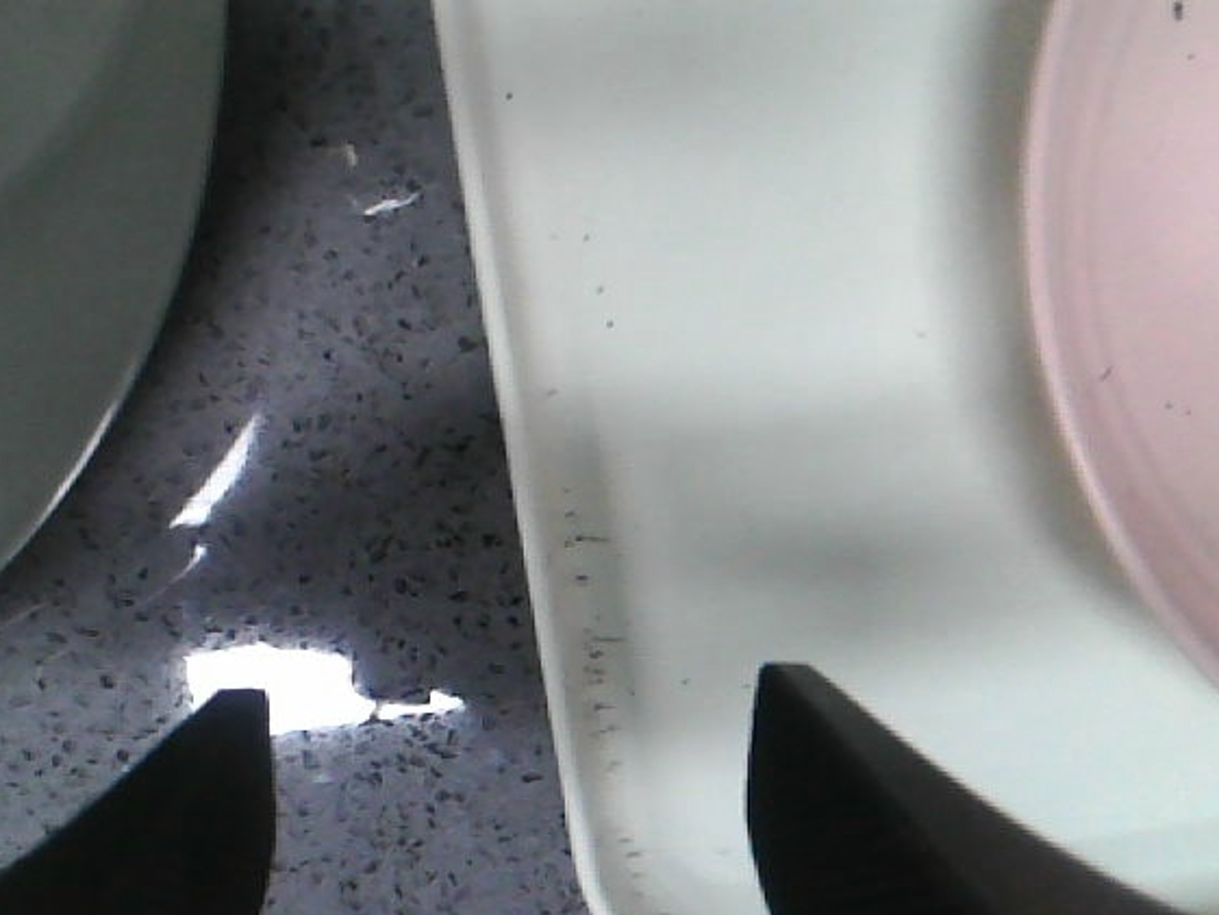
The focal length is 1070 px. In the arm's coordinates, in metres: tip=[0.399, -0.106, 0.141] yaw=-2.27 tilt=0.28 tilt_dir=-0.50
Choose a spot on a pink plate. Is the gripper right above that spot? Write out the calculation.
Pink plate: pixel (1126, 131)
Where the gripper would land: (516, 611)
Offset right in the picture: about 0.096 m
Offset up in the picture: about 0.080 m
Picture right, in the arm's axes = (cos(yaw), sin(yaw)) = (cos(-2.27), sin(-2.27)) = (-0.644, -0.765)
Picture up, in the arm's axes = (-sin(yaw), cos(yaw)) = (0.765, -0.644)
Move = offset right * picture right + offset up * picture up = 0.096 * (-0.644, -0.765) + 0.080 * (0.765, -0.644) = (-0.001, -0.125) m
Goal = tip + move = (0.399, -0.106) + (-0.001, -0.125) = (0.398, -0.231) m
Distance to move = sqrt((-0.001)^2 + (-0.125)^2) = 0.125 m
Lined up (within 0.02 m)? 0.125 >= 0.02, so no
